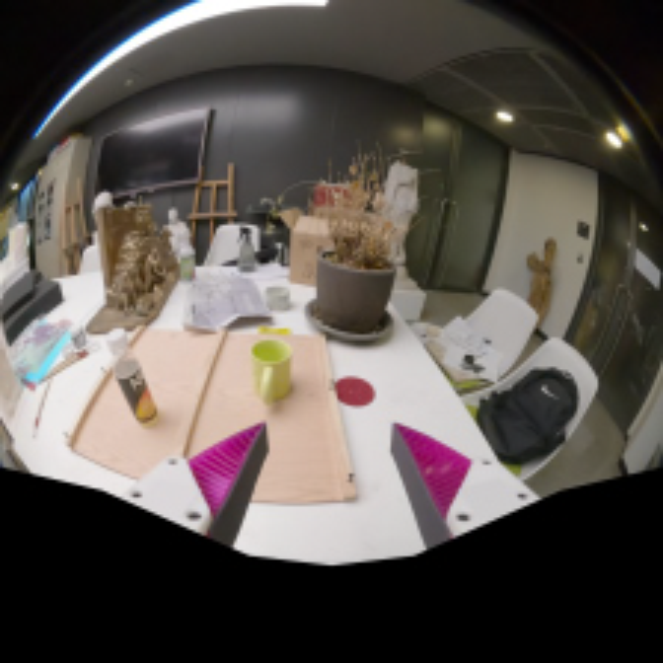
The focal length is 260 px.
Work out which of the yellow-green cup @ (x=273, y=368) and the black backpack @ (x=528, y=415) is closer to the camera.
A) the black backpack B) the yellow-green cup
B)
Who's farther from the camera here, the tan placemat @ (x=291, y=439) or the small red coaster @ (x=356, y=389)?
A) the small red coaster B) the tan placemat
A)
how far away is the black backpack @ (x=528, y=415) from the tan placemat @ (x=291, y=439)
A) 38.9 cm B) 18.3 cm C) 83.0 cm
C)
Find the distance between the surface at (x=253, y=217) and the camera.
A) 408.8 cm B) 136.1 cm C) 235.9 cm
C)
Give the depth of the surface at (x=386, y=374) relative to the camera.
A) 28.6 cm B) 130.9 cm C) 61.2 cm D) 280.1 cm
C)
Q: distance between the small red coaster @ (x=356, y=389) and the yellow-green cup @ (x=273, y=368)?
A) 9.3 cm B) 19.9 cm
B)
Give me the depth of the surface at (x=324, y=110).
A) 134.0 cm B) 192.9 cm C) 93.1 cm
B)
